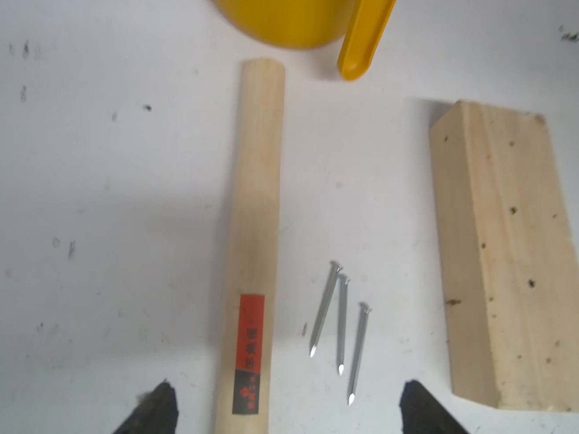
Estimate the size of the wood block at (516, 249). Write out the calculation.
Physical span ≈ 20.0 cm
Edges: (503, 107), (531, 410)
Span in pixels = √((531 − 503)² + (410 − 107)²) = 304 px
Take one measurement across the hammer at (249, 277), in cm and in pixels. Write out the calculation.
Physical span ≈ 3.2 cm
Edges: (226, 277), (276, 279)
Span in pixels = √((276 − 226)² + (279 − 277)²) = 50 px
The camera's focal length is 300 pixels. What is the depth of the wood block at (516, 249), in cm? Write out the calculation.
Distance = focal length × physical span ÷ span in pixels = 300 × 20.0 ÷ 304 = 19.7 cm
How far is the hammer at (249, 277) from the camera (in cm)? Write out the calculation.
Distance = focal length × physical span ÷ span in pixels = 300 × 3.2 ÷ 50 = 19.2 cm
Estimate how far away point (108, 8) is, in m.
0.248
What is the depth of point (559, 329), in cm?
19.0
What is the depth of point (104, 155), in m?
0.213
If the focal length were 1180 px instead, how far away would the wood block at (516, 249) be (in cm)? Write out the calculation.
Distance = focal length × physical span ÷ span in pixels = 1180 × 20.0 ÷ 304 = 77.6 cm
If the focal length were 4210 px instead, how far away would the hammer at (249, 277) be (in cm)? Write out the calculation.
Distance = focal length × physical span ÷ span in pixels = 4210 × 3.2 ÷ 50 = 269.4 cm
